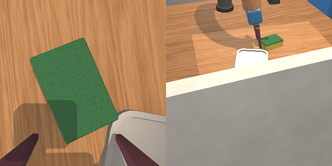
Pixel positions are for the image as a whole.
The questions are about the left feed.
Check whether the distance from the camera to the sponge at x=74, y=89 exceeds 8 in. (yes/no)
no
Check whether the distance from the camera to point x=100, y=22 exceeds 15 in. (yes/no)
no
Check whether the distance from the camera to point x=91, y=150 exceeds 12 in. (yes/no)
no
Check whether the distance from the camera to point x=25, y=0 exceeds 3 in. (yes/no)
yes
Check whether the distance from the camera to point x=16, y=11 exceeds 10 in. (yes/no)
no
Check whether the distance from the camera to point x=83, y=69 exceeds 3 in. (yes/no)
yes
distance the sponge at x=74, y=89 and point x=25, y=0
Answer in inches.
4.6 in
